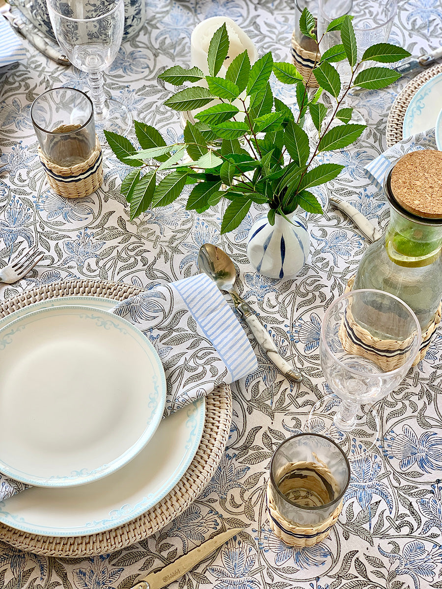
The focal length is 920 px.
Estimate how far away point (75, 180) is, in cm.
114.4
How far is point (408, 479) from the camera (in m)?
0.99
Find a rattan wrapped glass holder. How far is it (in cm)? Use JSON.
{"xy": [296, 529], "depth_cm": 90.6}
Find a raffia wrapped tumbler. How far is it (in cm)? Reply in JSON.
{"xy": [68, 142], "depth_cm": 113.5}
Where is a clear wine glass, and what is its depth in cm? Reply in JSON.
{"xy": [365, 356], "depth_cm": 99.6}
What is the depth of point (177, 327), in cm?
102.8
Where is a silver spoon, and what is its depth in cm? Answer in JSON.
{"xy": [226, 283], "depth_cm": 109.6}
